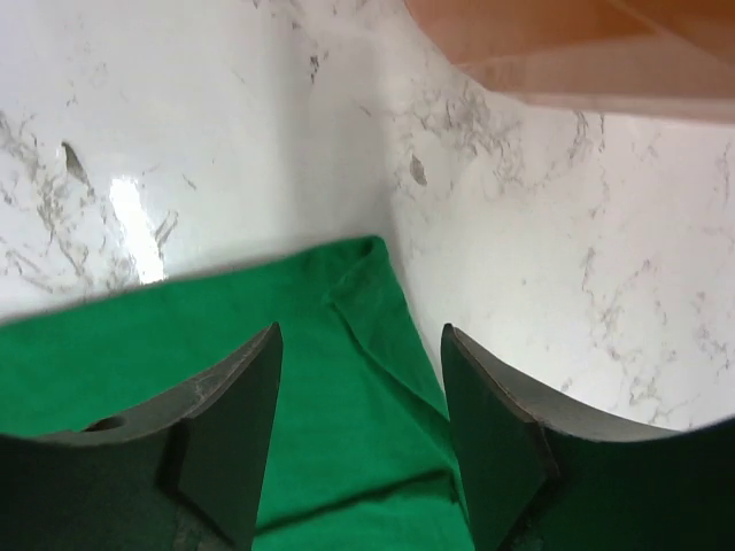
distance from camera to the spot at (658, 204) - 20 cm
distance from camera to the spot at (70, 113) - 15 cm
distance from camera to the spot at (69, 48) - 15 cm
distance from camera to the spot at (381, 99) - 17 cm
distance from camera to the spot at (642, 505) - 5 cm
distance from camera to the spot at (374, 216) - 18 cm
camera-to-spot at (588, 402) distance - 24 cm
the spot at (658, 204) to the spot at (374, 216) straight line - 13 cm
